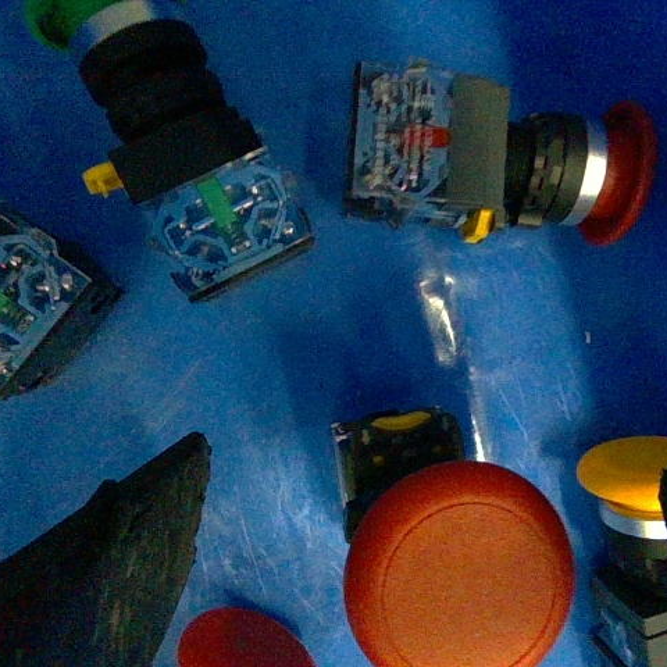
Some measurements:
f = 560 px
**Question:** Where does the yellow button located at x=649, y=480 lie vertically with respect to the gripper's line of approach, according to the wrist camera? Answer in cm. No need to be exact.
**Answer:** 3 centimeters down.

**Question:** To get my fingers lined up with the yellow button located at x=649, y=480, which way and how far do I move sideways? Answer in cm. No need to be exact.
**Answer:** 6 centimeters to the right.

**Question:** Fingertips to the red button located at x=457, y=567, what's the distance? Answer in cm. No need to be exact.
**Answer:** 2 centimeters.

